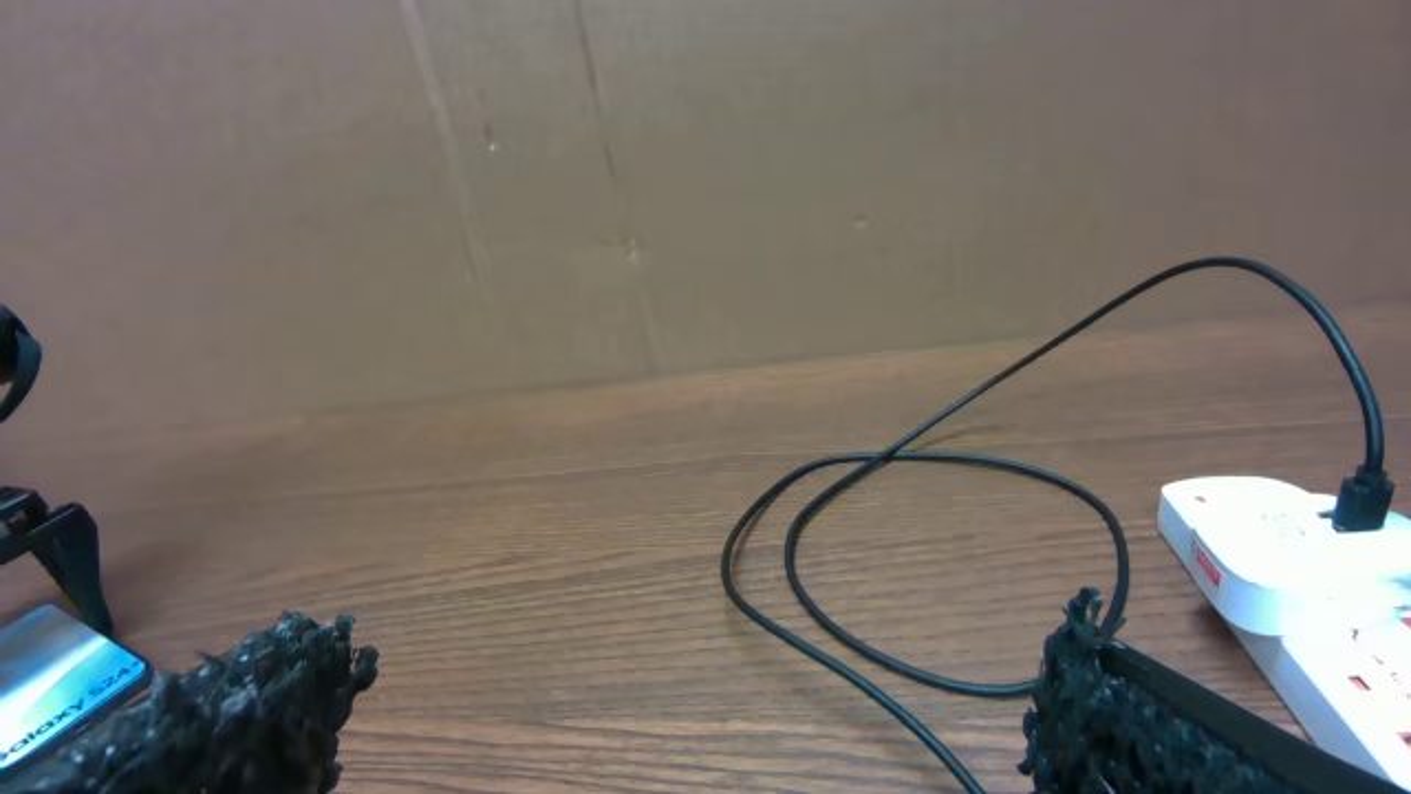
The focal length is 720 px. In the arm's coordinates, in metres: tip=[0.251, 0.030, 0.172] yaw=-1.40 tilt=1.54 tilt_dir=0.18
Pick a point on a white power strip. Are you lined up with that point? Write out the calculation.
White power strip: pixel (1306, 583)
Spot straight below the gripper: below the picture
Gap right in the picture ≈ 0.195 m
Gap up in the picture ≈ 0.128 m
Picture right, in the arm's axes = (cos(yaw), sin(yaw)) = (cos(-1.40), sin(-1.40)) = (0.170, -0.985)
Picture up, in the arm's axes = (-sin(yaw), cos(yaw)) = (0.985, 0.170)
Move = gap right · picture right + gap up · picture up = 0.195 · (0.170, -0.985) + 0.128 · (0.985, 0.170) = (0.159, -0.170) m
Goal = tip + move = (0.251, 0.030) + (0.159, -0.170) = (0.410, -0.140) m
Length of the move = √(0.159² + (-0.170)²) = 0.233 m
Lined up (within 0.02 m)? 0.233 ≥ 0.02, so no
